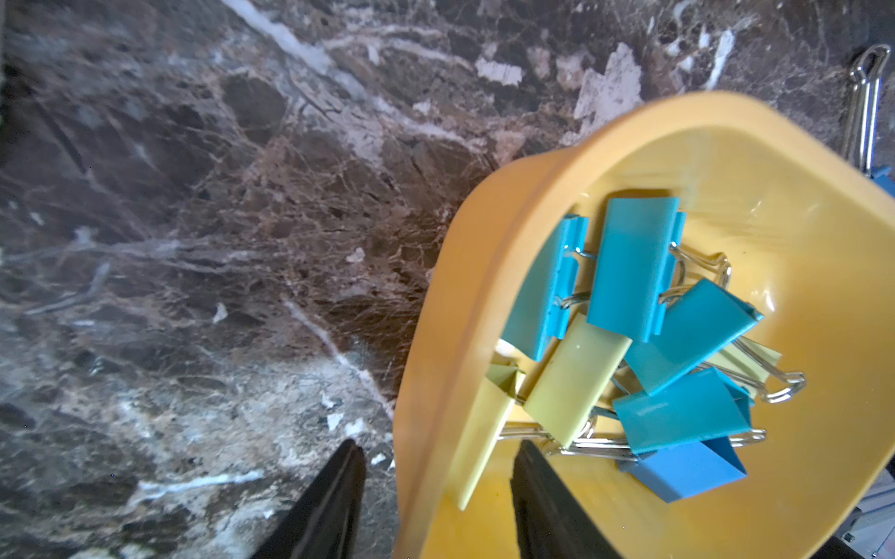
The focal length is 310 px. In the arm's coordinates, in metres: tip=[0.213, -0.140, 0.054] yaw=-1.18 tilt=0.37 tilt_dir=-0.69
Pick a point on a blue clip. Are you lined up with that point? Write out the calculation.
Blue clip: at (539, 315)
Spot straight below the gripper: (407, 372)
Offset right in the image ≈ 0.044 m
Offset up in the image ≈ 0.029 m
Image right, in the arm's axes = (cos(yaw), sin(yaw)) = (cos(-1.18), sin(-1.18)) = (0.381, -0.925)
Image up, in the arm's axes = (-sin(yaw), cos(yaw)) = (0.925, 0.381)
Move = offset right × image right + offset up × image up = 0.044 × (0.381, -0.925) + 0.029 × (0.925, 0.381) = (0.044, -0.030) m
Goal = tip + move = (0.213, -0.140) + (0.044, -0.030) = (0.257, -0.170) m
Distance to move = √(0.044² + (-0.030)²) = 0.053 m
Lined up (within 0.02 m)? 0.053 ≥ 0.02, so no
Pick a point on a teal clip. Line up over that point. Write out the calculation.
Teal clip: at (710, 317)
Spot straight below the gripper: (407, 372)
Offset right in the image ≈ 0.118 m
Offset up in the image ≈ 0.024 m
Image right, in the arm's axes = (cos(yaw), sin(yaw)) = (cos(-1.18), sin(-1.18)) = (0.381, -0.925)
Image up, in the arm's axes = (-sin(yaw), cos(yaw)) = (0.925, 0.381)
Move = offset right × image right + offset up × image up = 0.118 × (0.381, -0.925) + 0.024 × (0.925, 0.381) = (0.067, -0.100) m
Goal = tip + move = (0.213, -0.140) + (0.067, -0.100) = (0.280, -0.240) m
Distance to move = √(0.067² + (-0.100)²) = 0.120 m
Already lined up (within 0.02 m)? 0.120 ≥ 0.02, so no
